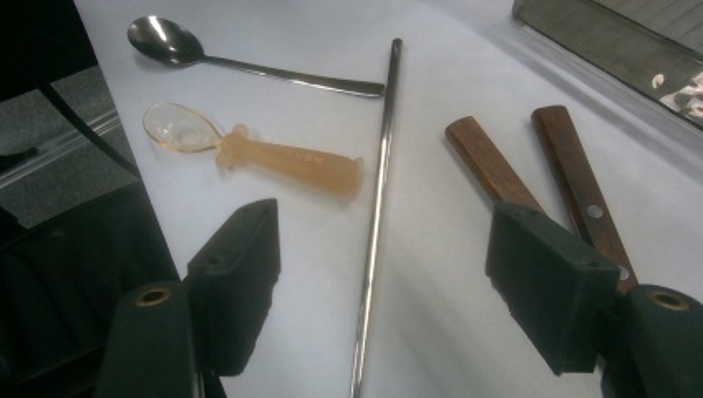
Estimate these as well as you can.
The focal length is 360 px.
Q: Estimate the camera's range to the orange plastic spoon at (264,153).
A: About 7.3 inches.
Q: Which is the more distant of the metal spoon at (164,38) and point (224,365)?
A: The metal spoon at (164,38).
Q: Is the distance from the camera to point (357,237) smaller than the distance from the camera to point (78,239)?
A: Yes.
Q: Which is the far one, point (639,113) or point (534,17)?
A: Point (534,17).
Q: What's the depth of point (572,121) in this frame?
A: About 7.3 inches.
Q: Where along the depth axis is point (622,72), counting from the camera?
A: About 7.3 inches.
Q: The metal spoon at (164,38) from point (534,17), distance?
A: About 9.2 inches.
